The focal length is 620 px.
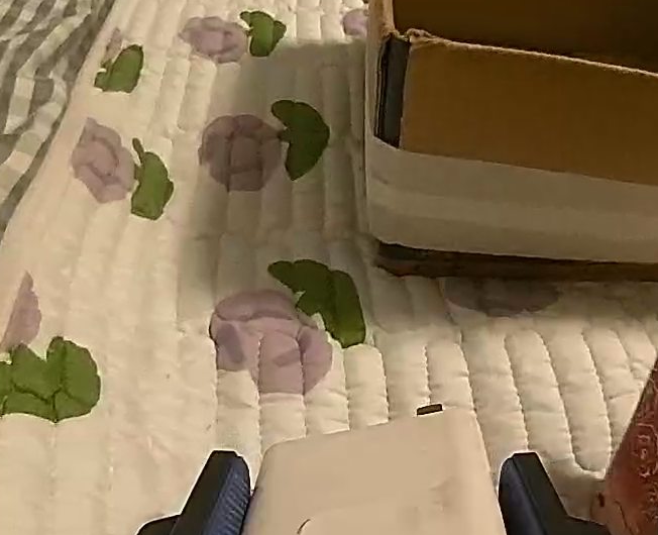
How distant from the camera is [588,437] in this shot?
190 mm

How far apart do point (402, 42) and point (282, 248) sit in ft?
0.357

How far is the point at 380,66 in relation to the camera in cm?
17.9

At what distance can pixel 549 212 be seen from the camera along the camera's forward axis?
0.685ft

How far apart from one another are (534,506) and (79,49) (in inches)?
12.52

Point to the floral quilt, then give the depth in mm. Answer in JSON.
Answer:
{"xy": [154, 326], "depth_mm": 208}

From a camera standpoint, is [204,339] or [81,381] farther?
[204,339]

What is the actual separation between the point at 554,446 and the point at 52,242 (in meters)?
0.178

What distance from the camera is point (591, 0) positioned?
1.063ft

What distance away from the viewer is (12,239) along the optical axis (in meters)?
0.175

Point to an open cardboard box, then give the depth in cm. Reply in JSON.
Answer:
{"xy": [598, 104], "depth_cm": 17.2}

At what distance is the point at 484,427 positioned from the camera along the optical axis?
7.76 inches

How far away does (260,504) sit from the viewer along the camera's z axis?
10.7cm

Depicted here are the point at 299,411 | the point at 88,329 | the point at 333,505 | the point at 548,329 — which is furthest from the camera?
the point at 548,329

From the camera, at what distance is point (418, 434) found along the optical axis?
0.116m

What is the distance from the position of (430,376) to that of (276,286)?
0.067 meters

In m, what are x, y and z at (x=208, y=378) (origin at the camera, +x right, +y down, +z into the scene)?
(-0.039, 0.036, 0.198)

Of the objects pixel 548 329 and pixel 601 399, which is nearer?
pixel 601 399

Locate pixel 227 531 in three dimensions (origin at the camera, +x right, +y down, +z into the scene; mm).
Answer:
(-17, 43, 96)
